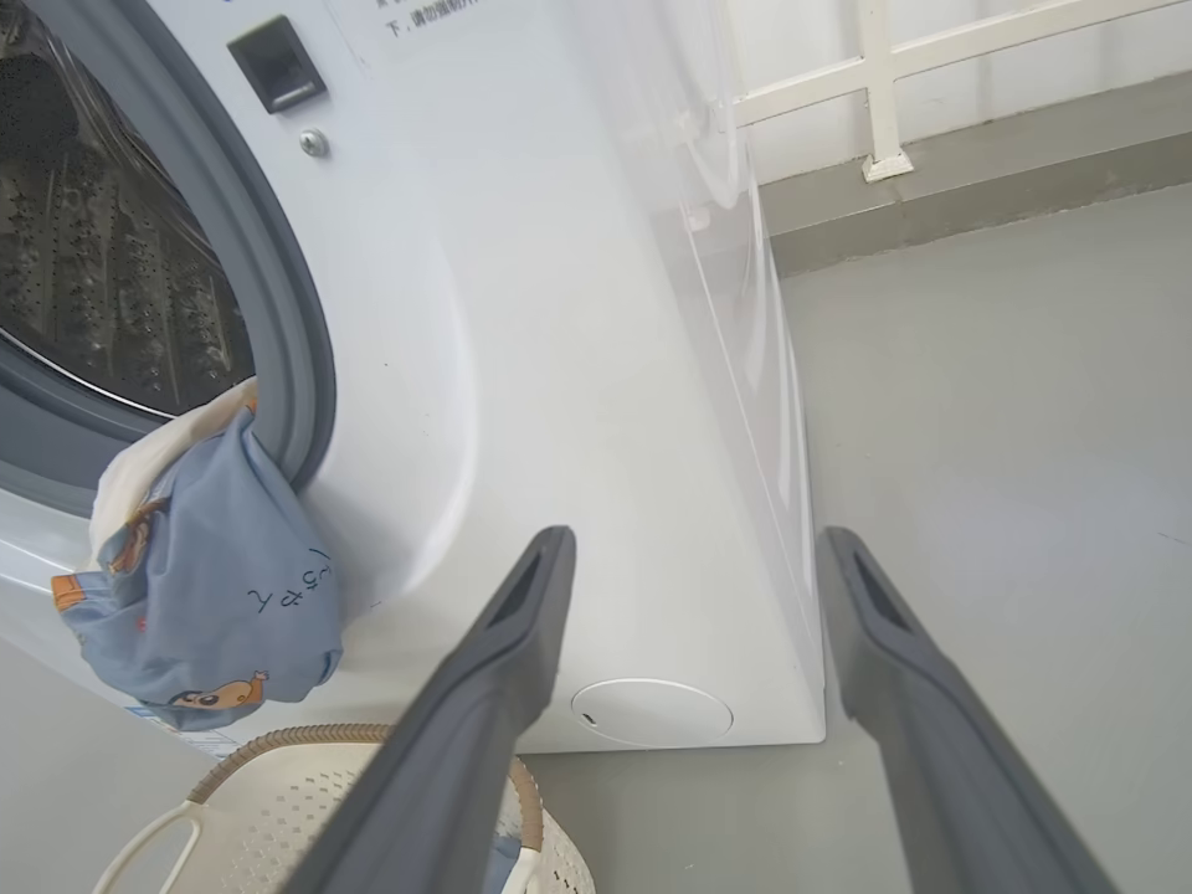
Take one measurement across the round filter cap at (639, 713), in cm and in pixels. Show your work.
Actual size ≈ 10.3 cm
Edges: (573, 713), (731, 713)
Size in the image = 731 − 573 = 158 px
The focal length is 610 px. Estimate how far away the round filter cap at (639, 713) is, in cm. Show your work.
Depth = focal length × actual size / size in the image = 610 × 10.3 / 158 = 39.8 cm
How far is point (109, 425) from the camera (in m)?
0.37
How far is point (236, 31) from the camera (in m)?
0.17
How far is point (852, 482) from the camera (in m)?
0.58
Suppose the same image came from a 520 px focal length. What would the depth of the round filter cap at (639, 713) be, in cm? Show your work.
Depth = focal length × actual size / size in the image = 520 × 10.3 / 158 = 33.9 cm
